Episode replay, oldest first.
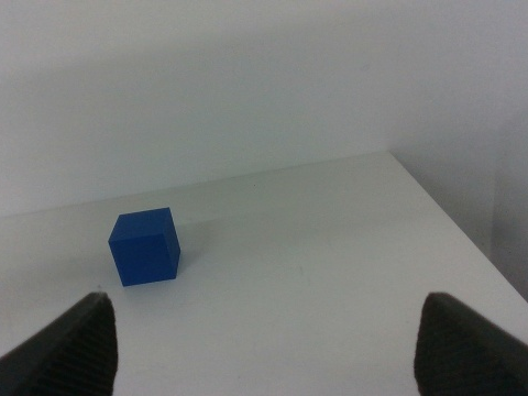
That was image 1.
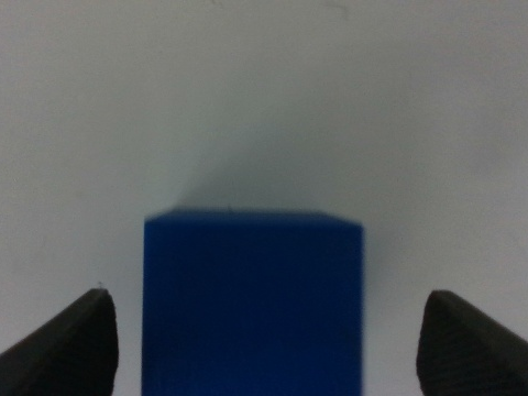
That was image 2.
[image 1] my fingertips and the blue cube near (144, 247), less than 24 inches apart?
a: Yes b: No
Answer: a
